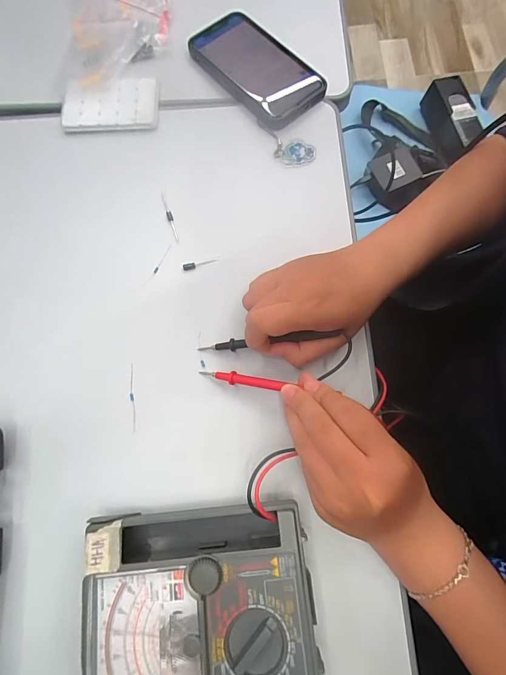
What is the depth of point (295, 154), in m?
0.344
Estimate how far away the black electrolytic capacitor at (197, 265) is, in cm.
32.2
